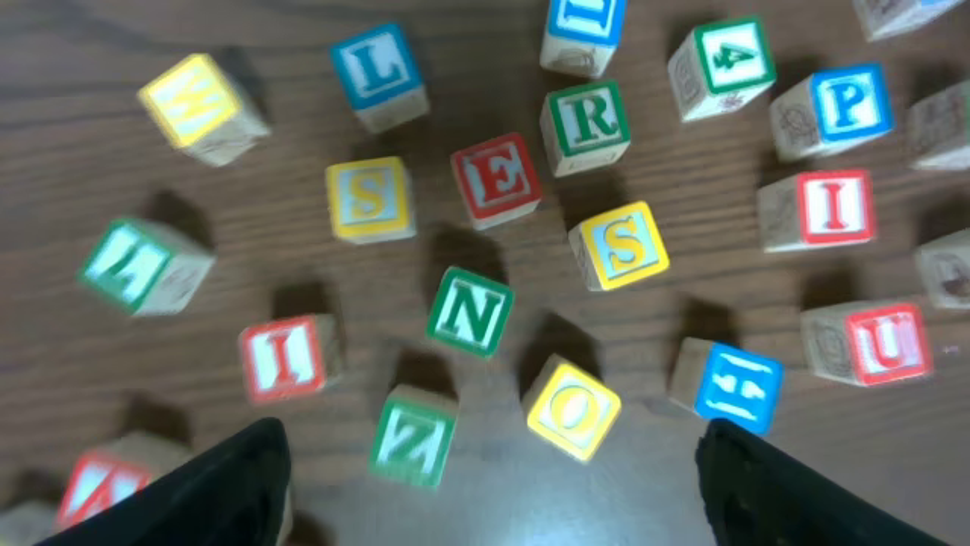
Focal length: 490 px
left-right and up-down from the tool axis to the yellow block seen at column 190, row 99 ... 122 millimetres to the left, 48 millimetres up
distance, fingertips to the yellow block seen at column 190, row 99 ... 193 millimetres
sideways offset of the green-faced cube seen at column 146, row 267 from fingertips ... 138 millimetres to the left
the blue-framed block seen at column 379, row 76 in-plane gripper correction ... 45 millimetres to the left, 56 millimetres up
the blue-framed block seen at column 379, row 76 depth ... 203 millimetres
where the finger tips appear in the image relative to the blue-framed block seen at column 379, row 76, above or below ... below
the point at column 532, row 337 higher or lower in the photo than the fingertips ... higher
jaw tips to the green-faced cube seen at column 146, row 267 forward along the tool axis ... 107 millimetres
